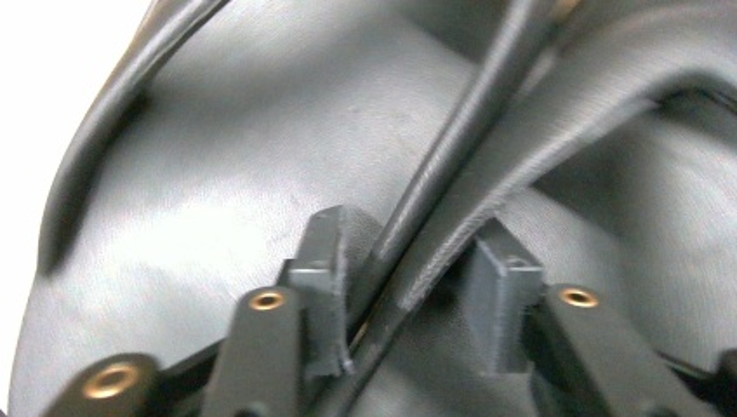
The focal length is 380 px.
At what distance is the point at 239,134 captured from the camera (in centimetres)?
13.2

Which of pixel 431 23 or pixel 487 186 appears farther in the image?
pixel 431 23

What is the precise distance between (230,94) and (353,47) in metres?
0.047

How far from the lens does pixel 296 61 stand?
0.134 m

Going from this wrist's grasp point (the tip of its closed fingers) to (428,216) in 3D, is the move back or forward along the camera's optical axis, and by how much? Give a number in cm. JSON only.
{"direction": "back", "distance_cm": 2.1}

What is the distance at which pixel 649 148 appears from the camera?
4.20 inches

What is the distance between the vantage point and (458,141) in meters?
0.089

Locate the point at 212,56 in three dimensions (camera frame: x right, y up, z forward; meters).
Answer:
(-0.055, 0.054, 0.134)

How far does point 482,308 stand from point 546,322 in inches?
0.61

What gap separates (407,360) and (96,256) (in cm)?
10.3

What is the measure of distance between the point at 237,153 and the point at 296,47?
4.3 cm

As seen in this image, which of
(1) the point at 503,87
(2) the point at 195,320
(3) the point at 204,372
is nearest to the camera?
(3) the point at 204,372

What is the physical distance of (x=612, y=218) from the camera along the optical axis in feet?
0.355

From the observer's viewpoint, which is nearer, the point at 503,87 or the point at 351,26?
the point at 503,87

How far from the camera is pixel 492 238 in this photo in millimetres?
83

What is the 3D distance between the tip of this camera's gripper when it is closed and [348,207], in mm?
19

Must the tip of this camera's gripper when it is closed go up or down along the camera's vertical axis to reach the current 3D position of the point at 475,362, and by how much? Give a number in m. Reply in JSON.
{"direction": "down", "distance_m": 0.035}

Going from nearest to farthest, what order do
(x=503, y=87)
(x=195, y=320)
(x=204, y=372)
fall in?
(x=204, y=372), (x=503, y=87), (x=195, y=320)

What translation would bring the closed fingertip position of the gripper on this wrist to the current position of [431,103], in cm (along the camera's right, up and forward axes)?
(1.3, 4.2, 1.4)

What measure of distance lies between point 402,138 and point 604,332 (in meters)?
0.083

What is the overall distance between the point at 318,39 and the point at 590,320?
0.389 ft

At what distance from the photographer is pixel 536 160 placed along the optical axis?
0.262 ft

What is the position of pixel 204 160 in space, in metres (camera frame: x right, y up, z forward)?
(-0.056, 0.016, 0.130)

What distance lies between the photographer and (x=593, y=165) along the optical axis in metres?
0.113

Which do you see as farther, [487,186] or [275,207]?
[275,207]

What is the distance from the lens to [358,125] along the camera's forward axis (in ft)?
0.422

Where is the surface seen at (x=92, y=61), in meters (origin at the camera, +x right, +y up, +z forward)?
(-0.118, 0.063, 0.161)
